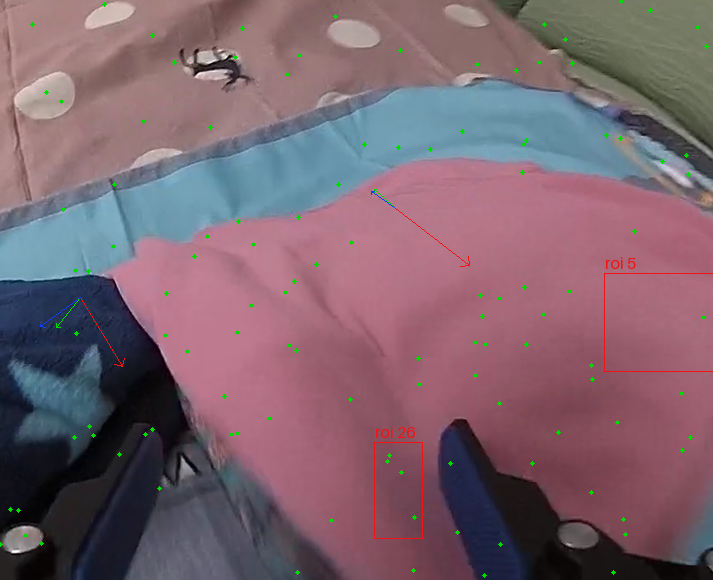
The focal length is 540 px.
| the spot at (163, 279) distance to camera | 8.0 inches |
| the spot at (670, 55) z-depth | 26.8 inches |
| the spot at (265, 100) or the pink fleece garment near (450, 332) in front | The pink fleece garment near (450, 332) |
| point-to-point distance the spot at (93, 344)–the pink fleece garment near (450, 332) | 4.9 inches |
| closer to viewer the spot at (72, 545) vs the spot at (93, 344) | The spot at (72, 545) |
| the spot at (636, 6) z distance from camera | 29.1 inches |
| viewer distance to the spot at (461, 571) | 4.2 inches |
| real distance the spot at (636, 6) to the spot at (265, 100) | 27.0 inches |
